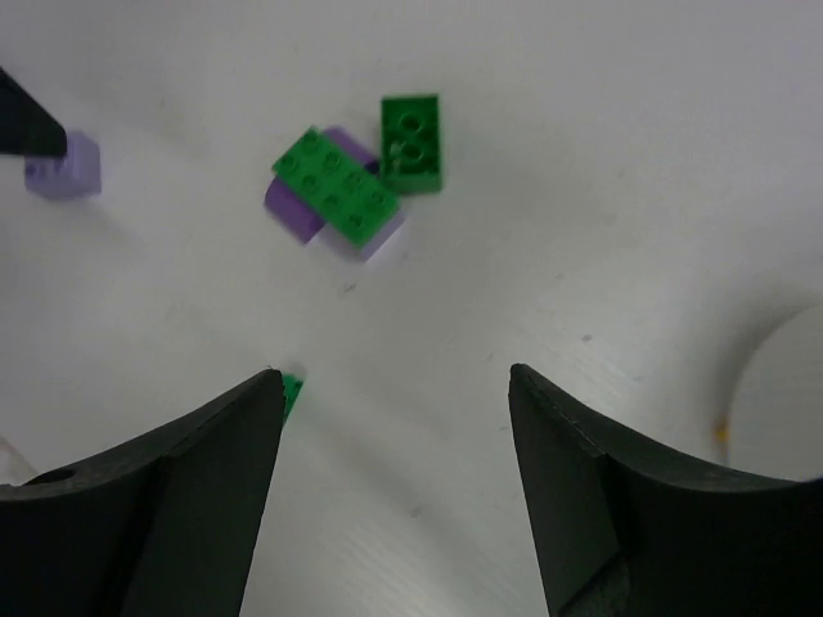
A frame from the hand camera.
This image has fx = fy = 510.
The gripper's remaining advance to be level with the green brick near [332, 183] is 0.131 m.
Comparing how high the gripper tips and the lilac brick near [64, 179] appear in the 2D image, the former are lower.
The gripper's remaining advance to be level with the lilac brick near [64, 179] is 0.154 m.
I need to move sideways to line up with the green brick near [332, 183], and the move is 0.035 m left.
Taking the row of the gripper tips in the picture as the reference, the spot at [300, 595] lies below it.
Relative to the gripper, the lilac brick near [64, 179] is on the left.
